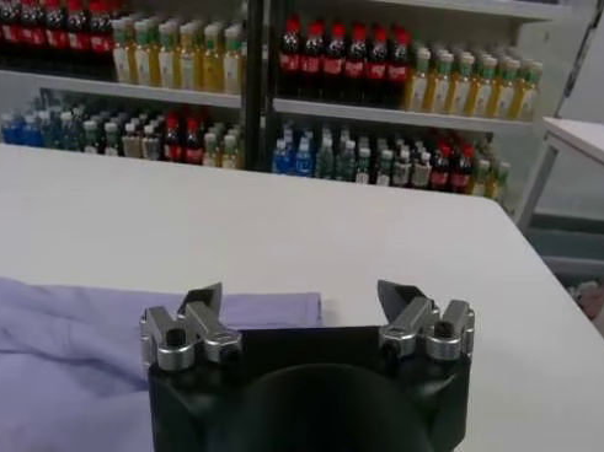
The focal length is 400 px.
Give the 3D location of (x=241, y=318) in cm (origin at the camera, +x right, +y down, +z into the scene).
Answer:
(-5.5, 8.5, 36.8)

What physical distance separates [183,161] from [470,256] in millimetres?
1215

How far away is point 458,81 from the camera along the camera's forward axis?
4.327ft

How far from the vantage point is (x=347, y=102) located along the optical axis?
1.370 meters

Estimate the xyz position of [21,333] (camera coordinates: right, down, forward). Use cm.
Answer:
(-23.1, 8.9, 33.3)

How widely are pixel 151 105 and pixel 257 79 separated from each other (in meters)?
0.563

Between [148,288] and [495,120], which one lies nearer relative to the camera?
[148,288]

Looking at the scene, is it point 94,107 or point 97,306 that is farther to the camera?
point 94,107

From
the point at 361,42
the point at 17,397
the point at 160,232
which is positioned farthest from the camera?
the point at 361,42

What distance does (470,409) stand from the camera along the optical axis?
303 millimetres

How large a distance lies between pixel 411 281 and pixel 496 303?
0.089 metres

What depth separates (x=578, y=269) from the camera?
58.85 inches

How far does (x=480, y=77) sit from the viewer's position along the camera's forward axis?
1.315 meters

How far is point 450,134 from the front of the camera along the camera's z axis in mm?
1568

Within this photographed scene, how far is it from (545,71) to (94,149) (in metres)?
1.576

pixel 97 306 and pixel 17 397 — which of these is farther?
pixel 97 306

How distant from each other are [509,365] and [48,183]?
593mm

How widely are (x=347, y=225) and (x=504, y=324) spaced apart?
0.219 metres

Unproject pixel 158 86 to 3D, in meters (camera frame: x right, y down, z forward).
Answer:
(-0.485, -0.471, 1.367)

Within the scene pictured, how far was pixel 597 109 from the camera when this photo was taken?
179.8cm

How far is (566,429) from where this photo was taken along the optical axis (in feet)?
0.963

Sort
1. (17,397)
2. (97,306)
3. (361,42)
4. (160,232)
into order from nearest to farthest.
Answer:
(17,397) < (97,306) < (160,232) < (361,42)

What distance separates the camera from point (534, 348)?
0.362m
